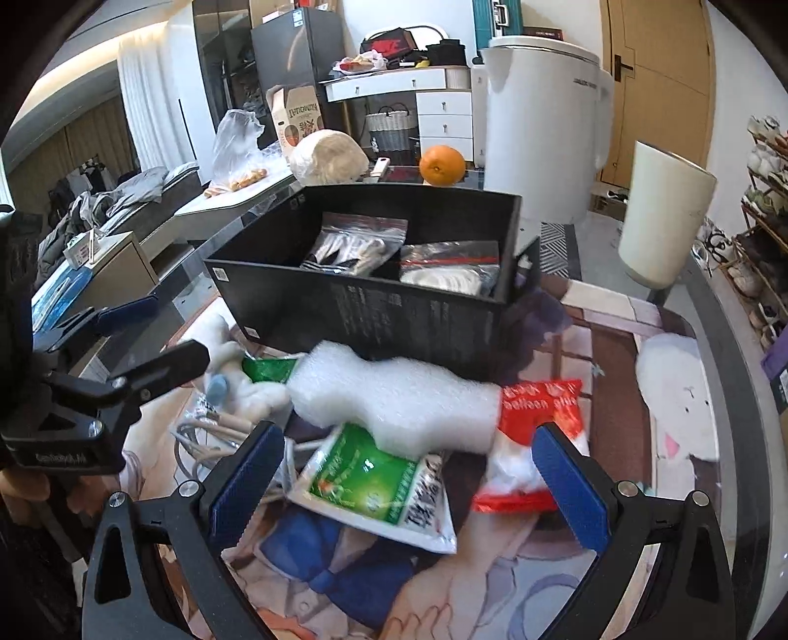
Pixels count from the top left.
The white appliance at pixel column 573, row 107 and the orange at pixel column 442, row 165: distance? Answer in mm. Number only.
194
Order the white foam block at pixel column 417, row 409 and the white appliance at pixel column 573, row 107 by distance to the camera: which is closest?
white foam block
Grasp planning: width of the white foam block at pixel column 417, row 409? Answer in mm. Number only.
41
